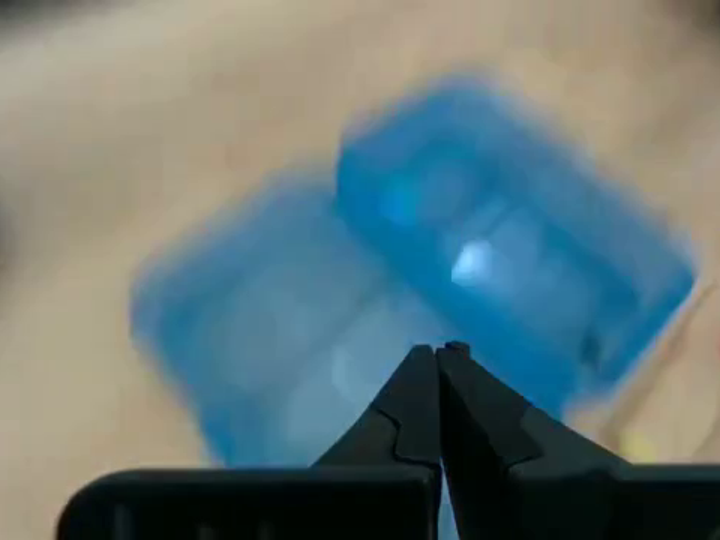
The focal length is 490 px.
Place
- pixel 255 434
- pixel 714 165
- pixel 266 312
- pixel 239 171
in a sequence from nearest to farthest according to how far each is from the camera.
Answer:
1. pixel 255 434
2. pixel 266 312
3. pixel 239 171
4. pixel 714 165

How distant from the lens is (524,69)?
384 millimetres

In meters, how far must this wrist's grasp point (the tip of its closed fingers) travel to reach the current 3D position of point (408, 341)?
0.172

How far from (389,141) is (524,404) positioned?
27.8 centimetres

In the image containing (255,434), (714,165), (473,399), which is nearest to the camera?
(473,399)

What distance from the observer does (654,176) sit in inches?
13.83

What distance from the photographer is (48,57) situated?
340 mm

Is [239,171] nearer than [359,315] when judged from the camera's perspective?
No

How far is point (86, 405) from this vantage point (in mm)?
250

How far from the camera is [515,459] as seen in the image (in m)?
0.059

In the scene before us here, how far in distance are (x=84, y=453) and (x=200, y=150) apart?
0.188 m

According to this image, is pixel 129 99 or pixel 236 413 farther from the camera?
pixel 129 99

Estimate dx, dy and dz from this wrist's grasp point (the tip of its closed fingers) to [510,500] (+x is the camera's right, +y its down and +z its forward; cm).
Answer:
(0.3, 0.8, -5.0)

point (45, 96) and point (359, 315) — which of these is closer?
point (359, 315)

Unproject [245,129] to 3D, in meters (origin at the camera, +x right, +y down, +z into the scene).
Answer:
(-0.077, -0.094, 0.331)

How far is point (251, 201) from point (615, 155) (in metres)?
0.268

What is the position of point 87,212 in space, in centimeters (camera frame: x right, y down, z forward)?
(-16.1, -3.4, 29.5)

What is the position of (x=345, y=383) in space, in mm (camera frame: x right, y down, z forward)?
(-8, 62, 265)

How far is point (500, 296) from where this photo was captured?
29.4 cm

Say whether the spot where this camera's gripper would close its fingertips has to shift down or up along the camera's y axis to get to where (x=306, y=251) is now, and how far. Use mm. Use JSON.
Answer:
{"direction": "up", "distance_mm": 32}

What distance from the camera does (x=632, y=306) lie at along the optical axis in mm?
302

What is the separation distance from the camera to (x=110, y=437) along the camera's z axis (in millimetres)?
245

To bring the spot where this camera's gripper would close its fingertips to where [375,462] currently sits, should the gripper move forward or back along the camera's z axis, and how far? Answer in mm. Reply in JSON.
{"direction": "back", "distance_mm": 50}

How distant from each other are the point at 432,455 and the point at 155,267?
0.257 m

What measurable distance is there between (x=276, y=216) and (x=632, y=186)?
0.255 metres

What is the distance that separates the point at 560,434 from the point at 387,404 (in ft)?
0.085

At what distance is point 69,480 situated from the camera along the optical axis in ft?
0.773
